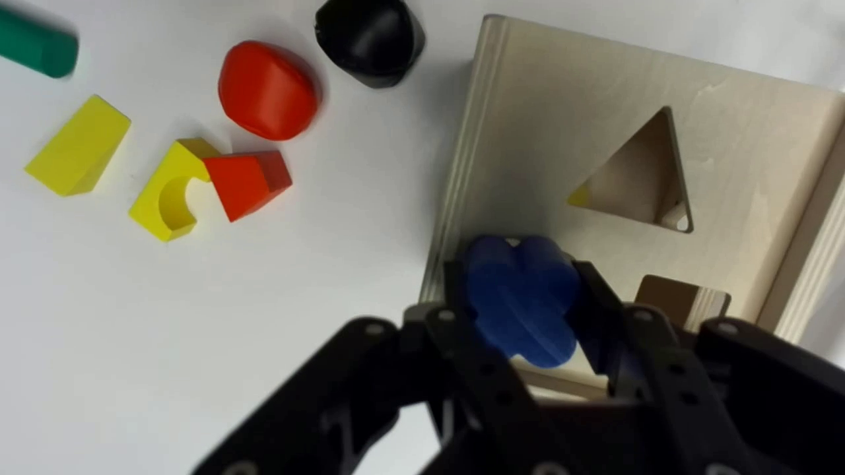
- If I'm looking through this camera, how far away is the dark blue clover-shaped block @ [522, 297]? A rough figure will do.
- It's roughly 0.15 m from the lens.
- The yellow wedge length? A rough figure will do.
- I make the yellow wedge about 0.07 m.
